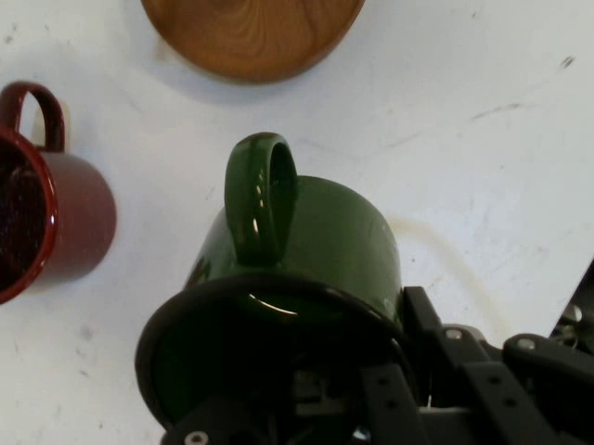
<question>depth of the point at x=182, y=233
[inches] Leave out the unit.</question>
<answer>14.4</answer>
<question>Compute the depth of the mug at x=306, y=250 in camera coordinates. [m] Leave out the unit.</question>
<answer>0.148</answer>
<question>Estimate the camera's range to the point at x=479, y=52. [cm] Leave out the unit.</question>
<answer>35.4</answer>
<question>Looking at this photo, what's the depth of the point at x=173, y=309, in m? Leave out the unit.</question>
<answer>0.137</answer>
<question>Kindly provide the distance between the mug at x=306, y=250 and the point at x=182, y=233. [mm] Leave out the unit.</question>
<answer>232</answer>
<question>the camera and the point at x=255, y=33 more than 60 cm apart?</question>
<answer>no</answer>
